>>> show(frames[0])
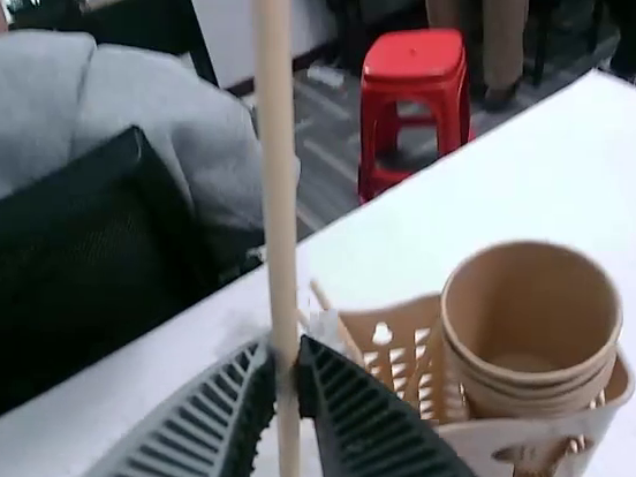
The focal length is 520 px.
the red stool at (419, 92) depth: 1.34 meters
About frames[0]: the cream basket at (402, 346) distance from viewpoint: 0.31 meters
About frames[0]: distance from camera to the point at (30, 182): 0.46 meters
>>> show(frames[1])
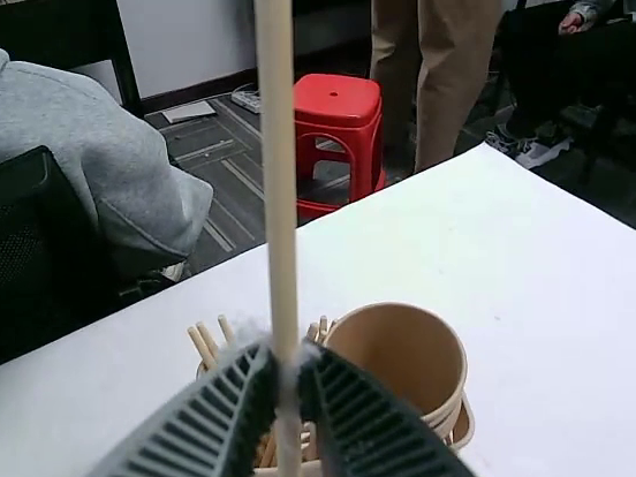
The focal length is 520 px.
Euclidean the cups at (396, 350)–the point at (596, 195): 1.75 meters
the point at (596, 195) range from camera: 1.79 meters
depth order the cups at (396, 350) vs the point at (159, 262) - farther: the point at (159, 262)
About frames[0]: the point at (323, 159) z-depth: 1.87 meters
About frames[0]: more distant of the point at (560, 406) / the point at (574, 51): the point at (574, 51)
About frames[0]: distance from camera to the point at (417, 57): 1.37 meters
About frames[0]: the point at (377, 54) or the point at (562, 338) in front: the point at (562, 338)
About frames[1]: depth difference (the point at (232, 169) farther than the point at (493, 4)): 0.59 meters
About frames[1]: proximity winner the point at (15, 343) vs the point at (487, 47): the point at (15, 343)
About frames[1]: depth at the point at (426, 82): 1.48 meters
